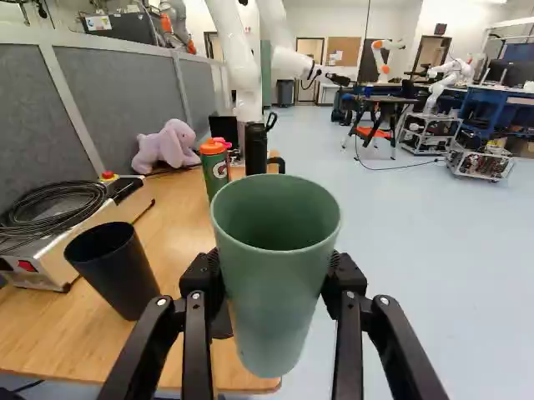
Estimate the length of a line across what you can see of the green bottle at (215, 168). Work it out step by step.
Real size ≈ 7.7 cm
Endpoints: (203, 170), (229, 166)
Size in the image = √((229 - 203)² + (170 - 166)²) = 26 px
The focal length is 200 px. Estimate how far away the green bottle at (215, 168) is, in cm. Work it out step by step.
Depth = focal length · real size / size in the image = 200 · 7.7 / 26 = 59.2 cm
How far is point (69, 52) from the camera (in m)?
0.575
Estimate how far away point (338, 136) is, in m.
4.159
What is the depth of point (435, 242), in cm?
152.8
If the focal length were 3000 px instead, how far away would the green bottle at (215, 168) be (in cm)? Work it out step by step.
Depth = focal length · real size / size in the image = 3000 · 7.7 / 26 = 888.5 cm
